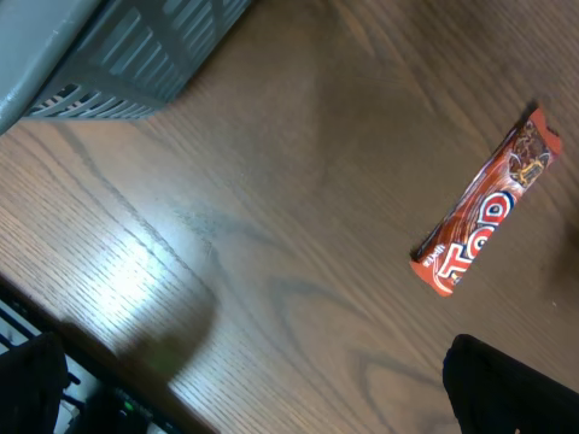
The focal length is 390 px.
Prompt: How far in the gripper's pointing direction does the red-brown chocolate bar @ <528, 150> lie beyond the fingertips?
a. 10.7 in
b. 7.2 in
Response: a

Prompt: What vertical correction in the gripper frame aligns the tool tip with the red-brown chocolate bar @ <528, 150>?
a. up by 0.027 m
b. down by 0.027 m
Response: b

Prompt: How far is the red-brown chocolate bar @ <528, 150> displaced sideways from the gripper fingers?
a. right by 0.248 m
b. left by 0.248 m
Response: a

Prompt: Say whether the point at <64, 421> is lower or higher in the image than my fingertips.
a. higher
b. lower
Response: b

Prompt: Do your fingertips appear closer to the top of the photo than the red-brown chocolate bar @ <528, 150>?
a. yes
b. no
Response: b

